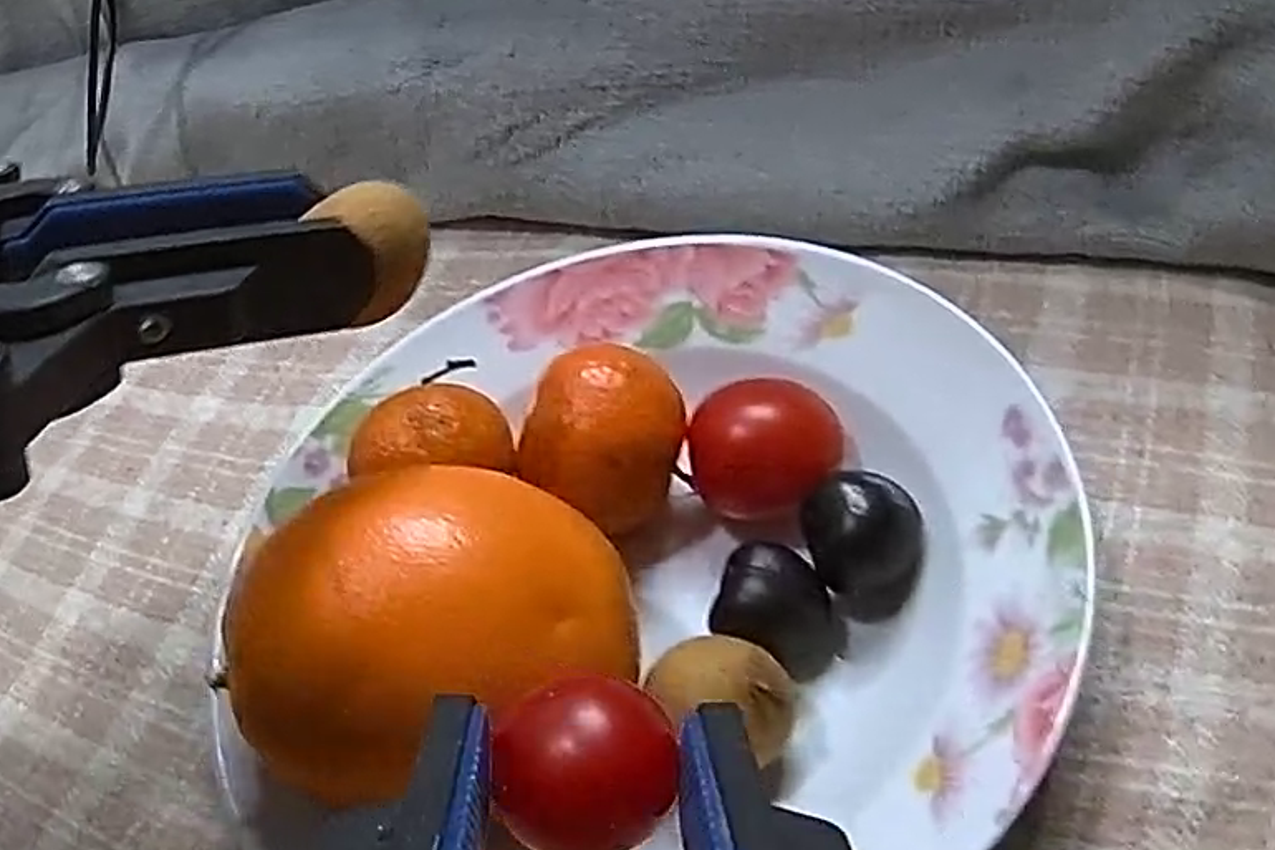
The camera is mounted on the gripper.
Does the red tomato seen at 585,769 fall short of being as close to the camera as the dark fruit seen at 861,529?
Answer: no
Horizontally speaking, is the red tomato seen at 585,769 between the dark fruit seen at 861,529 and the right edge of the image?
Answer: no
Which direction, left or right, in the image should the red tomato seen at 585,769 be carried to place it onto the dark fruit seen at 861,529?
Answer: right
